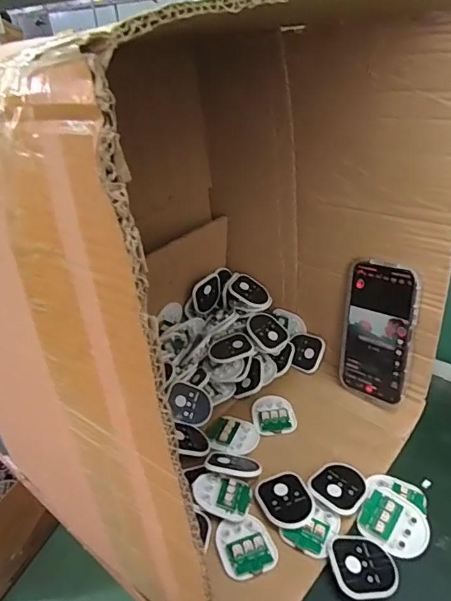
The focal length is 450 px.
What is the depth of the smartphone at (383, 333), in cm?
53.6
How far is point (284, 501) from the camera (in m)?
0.451
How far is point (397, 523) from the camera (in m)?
0.422
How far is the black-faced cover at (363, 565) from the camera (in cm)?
40.2
